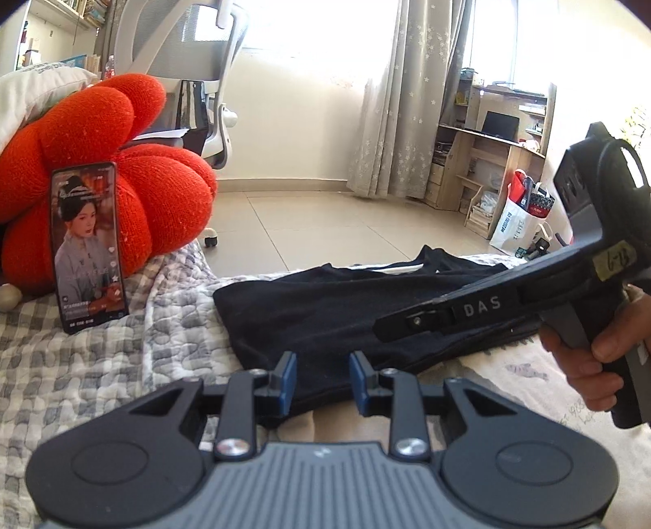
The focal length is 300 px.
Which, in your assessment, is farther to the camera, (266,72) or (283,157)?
(283,157)

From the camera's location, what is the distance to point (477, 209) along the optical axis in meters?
1.98

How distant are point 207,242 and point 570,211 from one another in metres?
1.32

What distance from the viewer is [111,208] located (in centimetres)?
24.2

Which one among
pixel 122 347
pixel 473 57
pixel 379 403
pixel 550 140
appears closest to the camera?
pixel 379 403

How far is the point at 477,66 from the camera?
6.445 feet

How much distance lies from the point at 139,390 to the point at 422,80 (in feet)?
8.18

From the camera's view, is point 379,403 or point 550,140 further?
point 550,140

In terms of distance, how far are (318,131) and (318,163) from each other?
0.839 ft

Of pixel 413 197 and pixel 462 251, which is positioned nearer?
pixel 462 251

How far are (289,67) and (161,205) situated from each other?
204.9 centimetres

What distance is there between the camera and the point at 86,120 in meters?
0.22

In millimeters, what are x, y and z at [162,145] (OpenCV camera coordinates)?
(-254, -226, 402)

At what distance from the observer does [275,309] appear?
25.4cm

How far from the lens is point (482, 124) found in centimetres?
210.7

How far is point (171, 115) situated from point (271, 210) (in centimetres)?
110.4

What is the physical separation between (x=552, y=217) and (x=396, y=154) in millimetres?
1261

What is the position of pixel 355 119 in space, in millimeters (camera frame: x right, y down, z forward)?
(270, -1306, 2108)

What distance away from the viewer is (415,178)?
228.4 centimetres

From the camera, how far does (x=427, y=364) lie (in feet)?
0.76

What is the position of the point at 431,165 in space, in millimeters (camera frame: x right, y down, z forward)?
(916, -1012, 2282)

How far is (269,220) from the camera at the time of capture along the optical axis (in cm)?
165.0

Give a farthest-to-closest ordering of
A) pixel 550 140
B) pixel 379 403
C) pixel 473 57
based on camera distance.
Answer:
pixel 473 57, pixel 550 140, pixel 379 403
